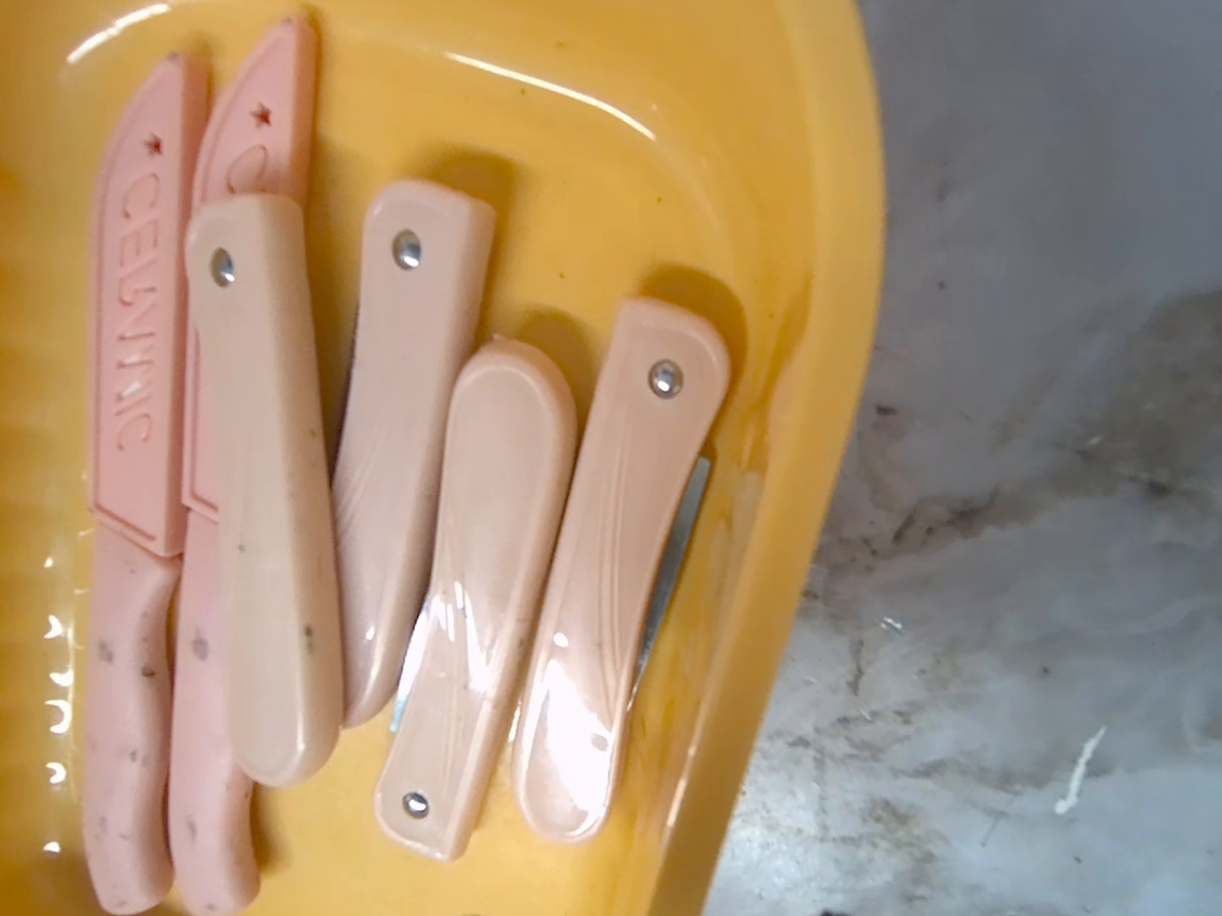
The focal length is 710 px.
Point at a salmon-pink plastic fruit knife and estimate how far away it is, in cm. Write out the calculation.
Location: (145, 178)
Opposite edges: (115, 913), (154, 71)
Span in pixels = sqrt((154 - 115)^2 + (913 - 71)^2) = 843 px
True span: about 16.4 cm
Distance from the camera = focal length * true span / span in pixels = 710 * 16.4 / 843 = 13.8 cm
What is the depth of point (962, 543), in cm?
12.8
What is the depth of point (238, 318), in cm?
12.2
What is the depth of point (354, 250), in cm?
13.0
